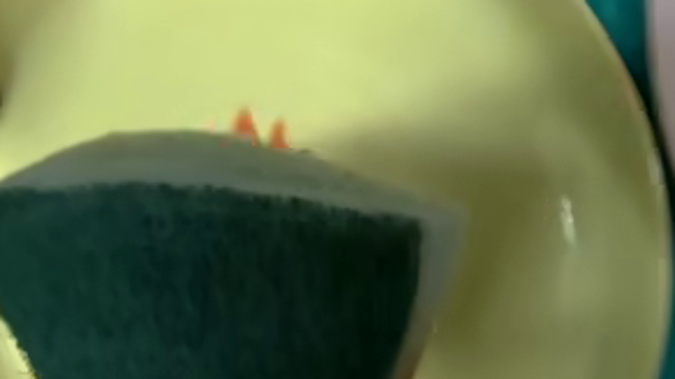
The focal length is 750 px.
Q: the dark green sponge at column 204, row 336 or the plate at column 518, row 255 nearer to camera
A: dark green sponge
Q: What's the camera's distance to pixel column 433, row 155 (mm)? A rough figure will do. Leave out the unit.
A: 173
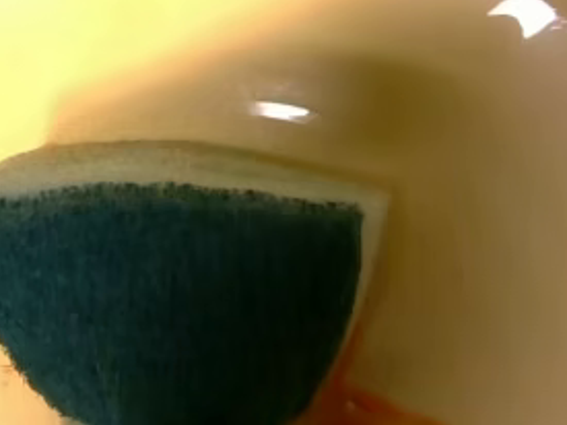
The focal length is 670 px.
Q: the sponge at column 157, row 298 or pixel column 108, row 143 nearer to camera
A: sponge at column 157, row 298
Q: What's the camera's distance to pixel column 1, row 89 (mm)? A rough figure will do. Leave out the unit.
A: 104
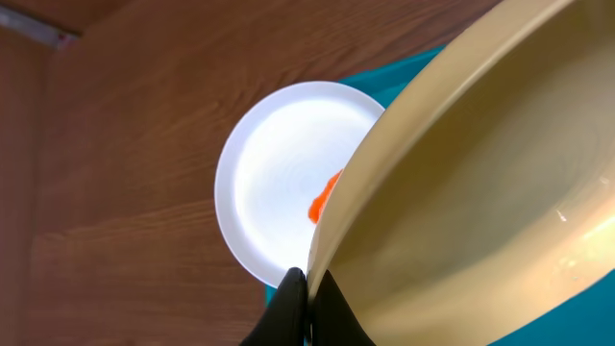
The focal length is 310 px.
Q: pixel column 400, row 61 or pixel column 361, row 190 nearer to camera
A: pixel column 361, row 190
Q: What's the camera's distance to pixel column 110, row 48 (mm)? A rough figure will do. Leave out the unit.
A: 535
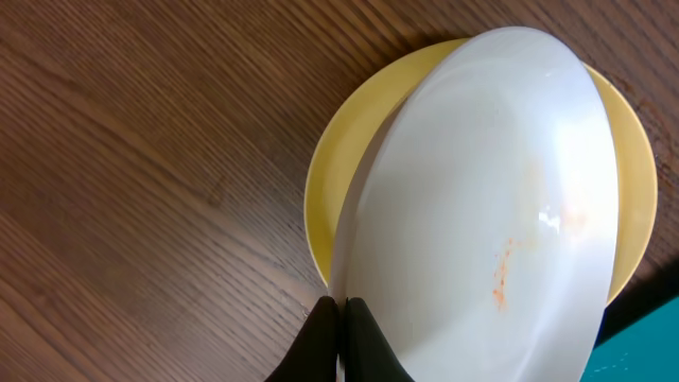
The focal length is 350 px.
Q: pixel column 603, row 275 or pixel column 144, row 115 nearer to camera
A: pixel column 603, row 275
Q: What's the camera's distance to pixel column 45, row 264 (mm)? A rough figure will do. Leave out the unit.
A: 257
